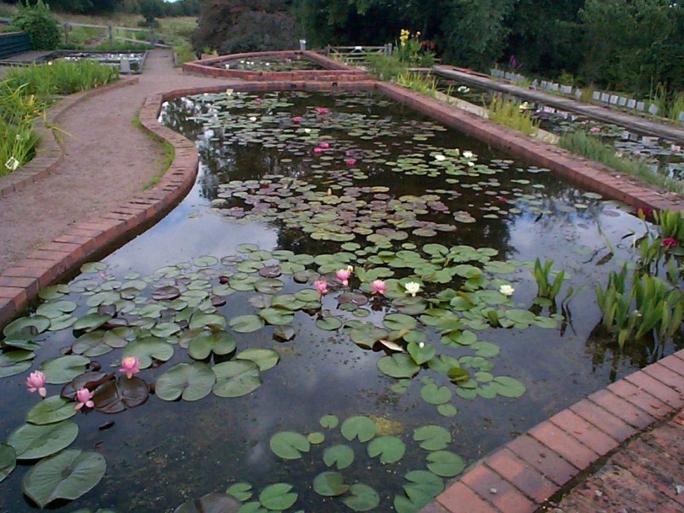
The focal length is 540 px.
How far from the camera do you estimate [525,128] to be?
17.9 feet

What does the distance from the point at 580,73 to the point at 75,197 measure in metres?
16.0

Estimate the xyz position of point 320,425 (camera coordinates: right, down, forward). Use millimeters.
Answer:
(-69, 558, 1773)

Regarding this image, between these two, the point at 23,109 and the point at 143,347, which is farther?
the point at 23,109

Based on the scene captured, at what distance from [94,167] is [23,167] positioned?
49 cm

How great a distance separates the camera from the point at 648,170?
4.07 m

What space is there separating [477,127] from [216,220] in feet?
10.9

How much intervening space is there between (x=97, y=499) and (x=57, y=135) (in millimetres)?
4619

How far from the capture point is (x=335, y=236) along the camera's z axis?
3148 mm

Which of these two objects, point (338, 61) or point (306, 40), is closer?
point (338, 61)

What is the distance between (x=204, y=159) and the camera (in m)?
4.79

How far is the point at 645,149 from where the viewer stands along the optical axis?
17.0ft

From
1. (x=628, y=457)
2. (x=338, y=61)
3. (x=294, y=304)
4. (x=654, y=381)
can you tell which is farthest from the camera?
(x=338, y=61)

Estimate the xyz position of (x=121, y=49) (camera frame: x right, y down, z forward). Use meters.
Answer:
(-6.99, -6.59, 17.09)

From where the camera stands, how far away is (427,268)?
2.77 meters

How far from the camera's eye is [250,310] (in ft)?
7.93

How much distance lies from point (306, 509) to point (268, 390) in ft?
1.77

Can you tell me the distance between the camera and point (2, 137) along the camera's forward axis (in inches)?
165

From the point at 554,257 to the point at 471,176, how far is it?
1.49m

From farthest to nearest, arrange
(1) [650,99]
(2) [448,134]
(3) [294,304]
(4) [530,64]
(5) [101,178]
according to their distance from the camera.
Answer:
(4) [530,64], (1) [650,99], (2) [448,134], (5) [101,178], (3) [294,304]

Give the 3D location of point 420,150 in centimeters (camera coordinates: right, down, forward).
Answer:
(74, -100, 510)

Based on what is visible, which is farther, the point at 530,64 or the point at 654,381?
the point at 530,64

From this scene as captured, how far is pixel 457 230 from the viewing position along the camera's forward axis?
10.8 feet
